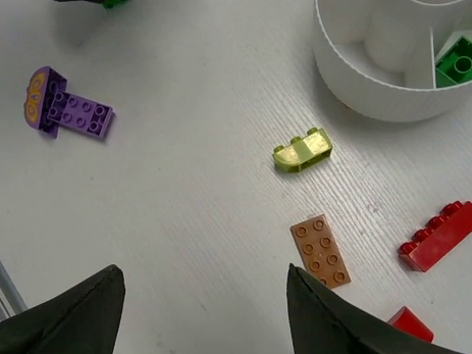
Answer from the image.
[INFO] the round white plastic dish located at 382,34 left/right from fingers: 4.9 inches right
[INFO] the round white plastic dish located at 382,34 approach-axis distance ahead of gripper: 8.6 inches
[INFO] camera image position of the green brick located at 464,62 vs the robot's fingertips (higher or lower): higher
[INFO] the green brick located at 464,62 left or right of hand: right
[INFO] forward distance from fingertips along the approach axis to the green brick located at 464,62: 8.3 inches
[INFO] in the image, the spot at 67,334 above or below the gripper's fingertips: below
